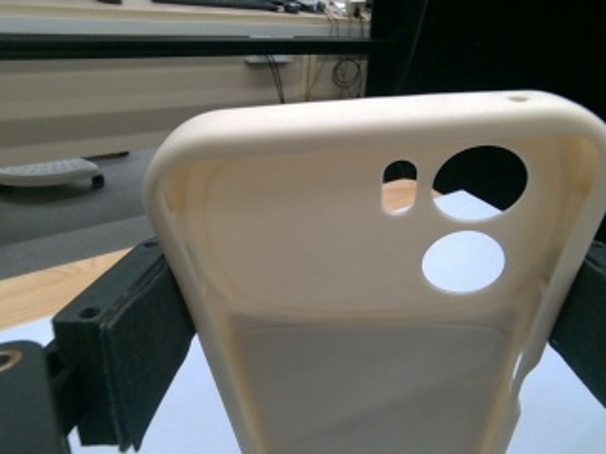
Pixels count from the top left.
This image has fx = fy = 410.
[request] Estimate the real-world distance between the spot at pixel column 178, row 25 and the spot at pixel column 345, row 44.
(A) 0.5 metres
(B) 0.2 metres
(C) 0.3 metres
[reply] A
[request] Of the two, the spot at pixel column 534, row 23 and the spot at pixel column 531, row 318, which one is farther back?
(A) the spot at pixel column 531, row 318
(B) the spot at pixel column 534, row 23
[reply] B
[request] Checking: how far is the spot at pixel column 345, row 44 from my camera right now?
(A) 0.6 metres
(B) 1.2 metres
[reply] B
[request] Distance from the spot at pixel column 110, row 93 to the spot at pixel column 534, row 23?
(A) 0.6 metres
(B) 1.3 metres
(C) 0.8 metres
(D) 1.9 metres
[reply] B
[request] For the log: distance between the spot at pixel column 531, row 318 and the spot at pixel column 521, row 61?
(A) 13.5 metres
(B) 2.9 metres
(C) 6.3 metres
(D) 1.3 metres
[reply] D
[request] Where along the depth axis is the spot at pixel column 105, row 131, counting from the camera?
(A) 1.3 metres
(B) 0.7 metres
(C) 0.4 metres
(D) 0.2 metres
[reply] A
